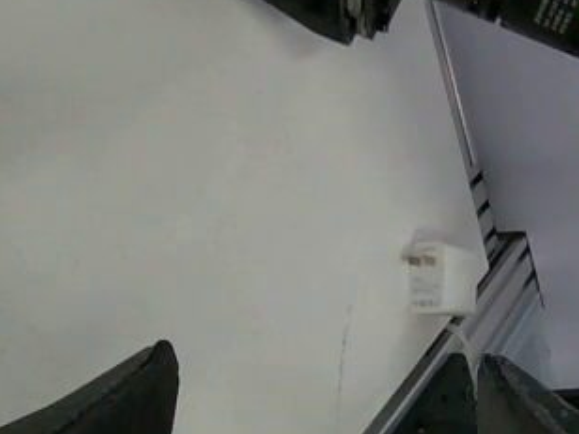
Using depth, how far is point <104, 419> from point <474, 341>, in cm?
57.6 centimetres or so.
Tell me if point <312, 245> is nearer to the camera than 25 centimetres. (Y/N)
N.
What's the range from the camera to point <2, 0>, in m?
0.325 metres.
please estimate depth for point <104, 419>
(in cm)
10.9 centimetres, roughly.
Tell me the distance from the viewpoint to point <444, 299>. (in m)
It's 0.553 metres away.
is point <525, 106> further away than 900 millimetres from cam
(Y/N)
N.
